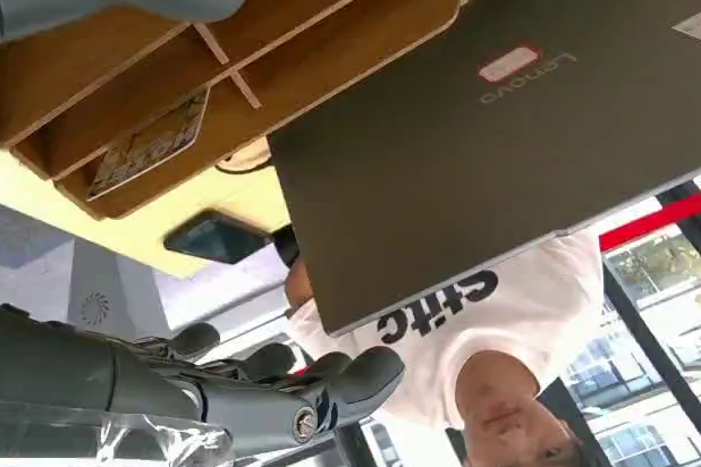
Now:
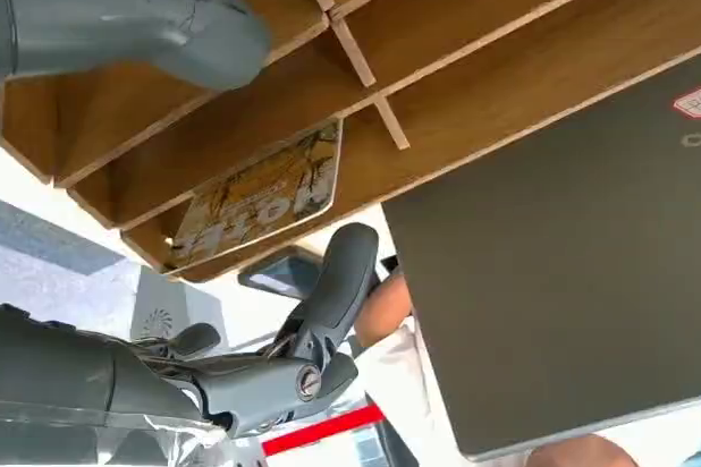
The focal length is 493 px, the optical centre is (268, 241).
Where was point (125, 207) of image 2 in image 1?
[55, 162]
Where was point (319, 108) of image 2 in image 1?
[192, 80]
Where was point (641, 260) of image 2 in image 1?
[447, 185]
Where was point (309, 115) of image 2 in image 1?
[185, 86]
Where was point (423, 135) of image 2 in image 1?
[275, 95]
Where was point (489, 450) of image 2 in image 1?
[346, 325]
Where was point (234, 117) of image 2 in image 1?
[134, 90]
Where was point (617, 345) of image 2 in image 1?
[427, 244]
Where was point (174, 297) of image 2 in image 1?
[108, 280]
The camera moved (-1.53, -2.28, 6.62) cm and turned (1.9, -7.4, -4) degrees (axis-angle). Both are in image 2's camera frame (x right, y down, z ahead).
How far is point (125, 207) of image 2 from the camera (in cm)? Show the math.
Same point in image 1: (55, 162)
Lens distortion: small
Corrected for the turn = (55, 162) rotated by (-1.9, 7.4, 4) degrees = (133, 170)
Parallax in y = 170 − 207 = -37 px
Pixels from centre = 170 − 241 = -71 px
Depth = (focal length × move down − pixels from centre × move ahead) / parallax = (493 × (-2.28) − (-71) × 6.62) / (-37) = (-1124.04 − (-470.02)) / (-37) = -654.02 / (-37) = 17.7 cm
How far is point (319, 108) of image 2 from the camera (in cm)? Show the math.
Same point in image 1: (192, 80)
Lens distortion: small
Corrected for the turn = (192, 80) rotated by (-1.9, 7.4, 4) degrees = (267, 97)
Parallax in x = 267 − 319 = -52 px
Pixels from centre = 267 − 268 = -1 px
Depth = (focal length × move right − pixels from centre × move ahead) / parallax = (493 × (-1.53) − (-1) × 6.62) / (-52) = (-754.29 − (-6.62)) / (-52) = -747.67 / (-52) = 14.4 cm
